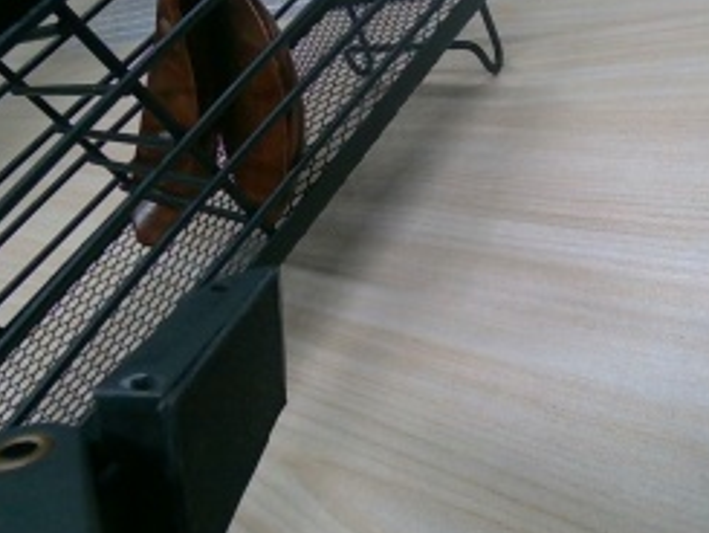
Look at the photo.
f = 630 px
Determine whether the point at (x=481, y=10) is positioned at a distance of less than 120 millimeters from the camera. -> no
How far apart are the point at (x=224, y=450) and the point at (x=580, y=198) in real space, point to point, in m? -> about 0.115 meters
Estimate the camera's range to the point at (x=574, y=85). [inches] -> about 7.1 inches
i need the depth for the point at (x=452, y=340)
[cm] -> about 15.0 centimeters
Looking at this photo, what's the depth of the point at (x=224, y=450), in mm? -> about 72 millimeters
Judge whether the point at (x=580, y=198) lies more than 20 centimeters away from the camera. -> no
